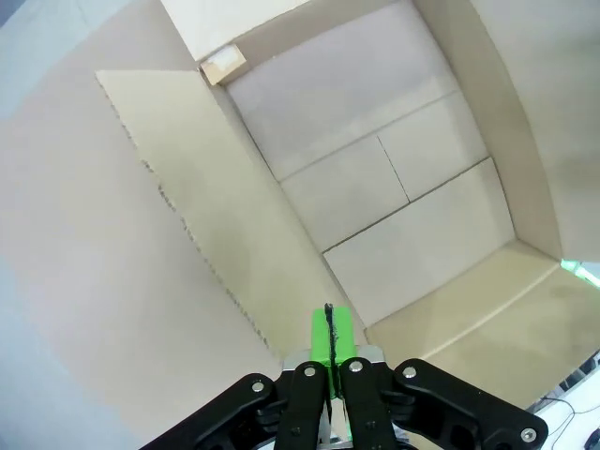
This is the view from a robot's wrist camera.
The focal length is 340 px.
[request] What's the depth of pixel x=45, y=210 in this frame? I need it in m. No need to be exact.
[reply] I'd estimate 0.38m.
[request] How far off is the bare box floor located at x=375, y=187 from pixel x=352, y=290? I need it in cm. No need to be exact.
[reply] They're about 13cm apart.
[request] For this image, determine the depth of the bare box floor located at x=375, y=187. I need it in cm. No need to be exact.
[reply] Depth: 38cm.
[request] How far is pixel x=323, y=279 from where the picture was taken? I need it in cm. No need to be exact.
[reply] I'd say 33cm.
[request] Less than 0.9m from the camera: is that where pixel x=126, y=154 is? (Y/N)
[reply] Y
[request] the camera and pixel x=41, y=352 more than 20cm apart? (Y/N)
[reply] Y
